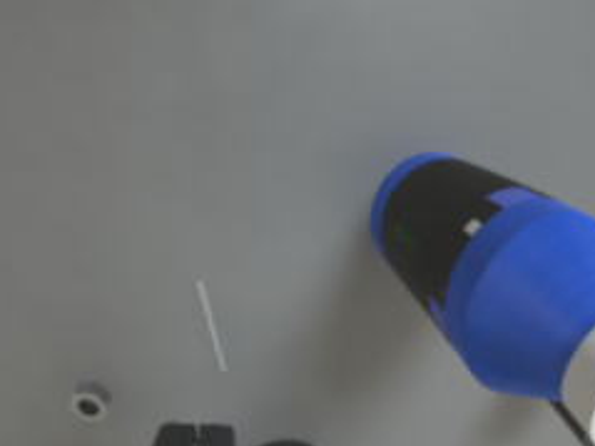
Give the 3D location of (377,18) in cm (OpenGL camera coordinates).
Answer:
(3.4, 8.6, -17.0)

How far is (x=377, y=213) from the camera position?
0.186 metres

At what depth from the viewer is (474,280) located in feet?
0.355

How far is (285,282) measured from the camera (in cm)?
19.9

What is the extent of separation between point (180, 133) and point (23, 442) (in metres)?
0.206

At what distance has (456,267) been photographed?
11.8cm

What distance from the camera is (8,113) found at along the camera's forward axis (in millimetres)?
158

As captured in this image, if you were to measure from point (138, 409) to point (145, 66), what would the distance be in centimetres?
17.2

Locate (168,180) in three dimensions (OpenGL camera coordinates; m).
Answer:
(-0.053, 0.019, -0.178)

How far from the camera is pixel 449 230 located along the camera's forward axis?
12.8 cm

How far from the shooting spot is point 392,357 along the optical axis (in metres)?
0.220

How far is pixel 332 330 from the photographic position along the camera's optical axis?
0.210 meters

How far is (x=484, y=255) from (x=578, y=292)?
1.06 inches

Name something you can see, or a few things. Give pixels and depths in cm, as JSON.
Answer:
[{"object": "nut", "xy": [88, 407], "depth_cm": 20.1}, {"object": "bottle", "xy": [524, 292], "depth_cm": 9.7}]
